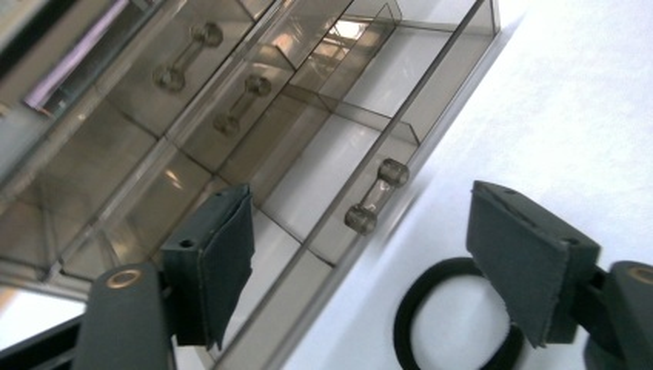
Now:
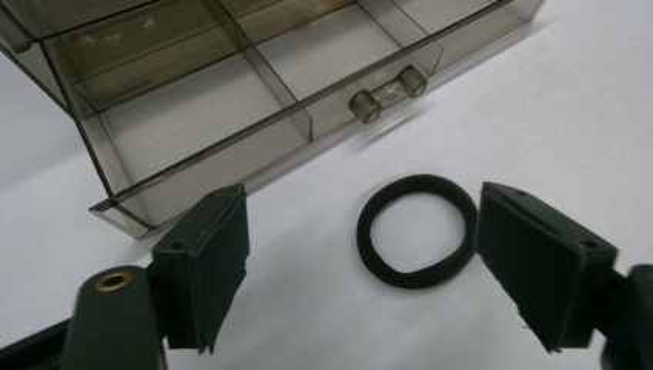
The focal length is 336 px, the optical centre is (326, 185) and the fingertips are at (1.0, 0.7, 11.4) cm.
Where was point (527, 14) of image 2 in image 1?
[489, 27]
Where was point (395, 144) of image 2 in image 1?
[408, 234]
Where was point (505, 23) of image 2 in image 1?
[474, 49]
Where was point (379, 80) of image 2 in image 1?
[363, 188]
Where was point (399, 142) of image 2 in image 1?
[412, 230]
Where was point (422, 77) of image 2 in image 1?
[400, 165]
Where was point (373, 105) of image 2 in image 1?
[364, 217]
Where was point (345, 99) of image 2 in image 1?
[341, 220]
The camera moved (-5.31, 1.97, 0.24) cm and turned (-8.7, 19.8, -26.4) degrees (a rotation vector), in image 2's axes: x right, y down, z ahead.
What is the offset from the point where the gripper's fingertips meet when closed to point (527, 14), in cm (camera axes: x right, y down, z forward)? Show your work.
In image 1: (489, 27)
Lens distortion: small
With the camera's turn undone = (489, 27) rotated by (8.7, -19.8, 26.4) degrees = (430, 48)
Parallax in x = 430 − 527 = -97 px
Pixels from centre = 430 − 326 = 104 px
Depth = (focal length × move right − pixels from centre × move ahead) ÷ parallax = (336 × (-5.31) − 104 × 0.24) ÷ (-97) = (-1784.16 − 24.96) ÷ (-97) = -1809.12 ÷ (-97) = 18.7 cm
Right of the camera ≈ 11.4 cm
Down from the camera ≈ -9.7 cm
Offset = (right, down, depth) − fingertips = (11.4, -9.7, 18.7) − (1.0, 0.7, 11.4) = (10.4, -10.4, 7.3) cm
If I closed now, would that point be between the fingertips? no
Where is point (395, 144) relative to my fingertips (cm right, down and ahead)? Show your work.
In image 1: (408, 234)
Lens distortion: small
With the camera's turn undone = (408, 234) rotated by (8.7, -19.8, 26.4) degrees = (276, 188)
Parallax in x = 276 − 395 = -119 px
Pixels from centre = 276 − 326 = -50 px
Depth = (focal length × move right − pixels from centre × move ahead) ÷ parallax = (336 × (-5.31) − (-50) × 0.24) ÷ (-119) = (-1784.16 − (-12)) ÷ (-119) = -1772.16 ÷ (-119) = 14.9 cm
Right of the camera = (x − centre x) × depth ÷ focal length = (395 − 326) × 14.9 ÷ 336 = 3.1 cm
Down from the camera = (y − centre y) × depth ÷ focal length = (144 − 185) × 14.9 ÷ 336 = -1.8 cm
Offset = (right, down, depth) − fingertips = (3.1, -1.8, 14.9) − (1.0, 0.7, 11.4) = (2.1, -2.5, 3.5) cm
If I closed now, would that point be between the fingertips? no
